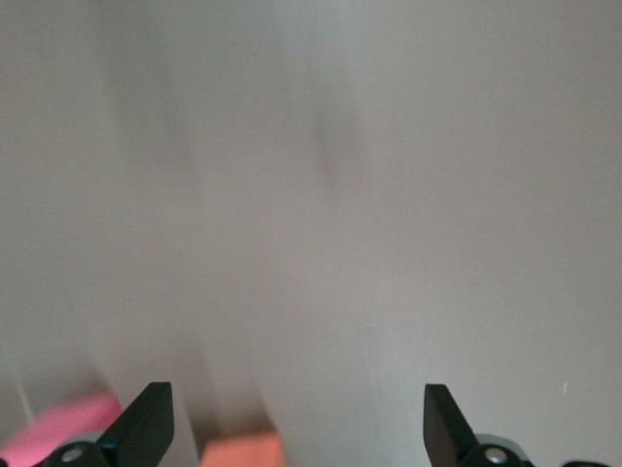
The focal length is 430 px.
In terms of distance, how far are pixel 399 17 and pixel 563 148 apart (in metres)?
0.150

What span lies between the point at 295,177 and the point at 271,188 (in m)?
0.019

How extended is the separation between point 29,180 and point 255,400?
236mm

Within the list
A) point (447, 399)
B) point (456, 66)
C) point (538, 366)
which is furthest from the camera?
point (538, 366)

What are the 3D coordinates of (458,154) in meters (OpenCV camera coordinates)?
(0.106, -0.056, 0.305)

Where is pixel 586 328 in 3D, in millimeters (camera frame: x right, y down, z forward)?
(214, 74, 320)

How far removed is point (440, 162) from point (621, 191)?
0.136 m

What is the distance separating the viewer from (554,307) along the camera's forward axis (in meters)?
0.318

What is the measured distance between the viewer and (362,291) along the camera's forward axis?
32.0 cm

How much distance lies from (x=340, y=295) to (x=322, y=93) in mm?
147

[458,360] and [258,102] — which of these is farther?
[458,360]

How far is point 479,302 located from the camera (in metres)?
0.319

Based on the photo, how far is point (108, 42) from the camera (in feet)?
0.991

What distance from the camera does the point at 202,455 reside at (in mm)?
343

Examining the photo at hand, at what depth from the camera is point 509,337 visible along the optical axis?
322mm

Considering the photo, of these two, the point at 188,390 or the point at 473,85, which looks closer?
the point at 473,85

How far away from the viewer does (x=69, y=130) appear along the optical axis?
31.1 cm

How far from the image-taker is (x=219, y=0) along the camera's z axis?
29.6 cm

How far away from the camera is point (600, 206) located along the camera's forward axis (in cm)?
30.7

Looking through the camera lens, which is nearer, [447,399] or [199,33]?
[447,399]

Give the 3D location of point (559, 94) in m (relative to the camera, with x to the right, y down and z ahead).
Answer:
(0.176, -0.099, 0.297)

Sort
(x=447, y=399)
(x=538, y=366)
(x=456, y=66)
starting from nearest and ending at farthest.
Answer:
(x=447, y=399)
(x=456, y=66)
(x=538, y=366)

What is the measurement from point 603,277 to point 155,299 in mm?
341
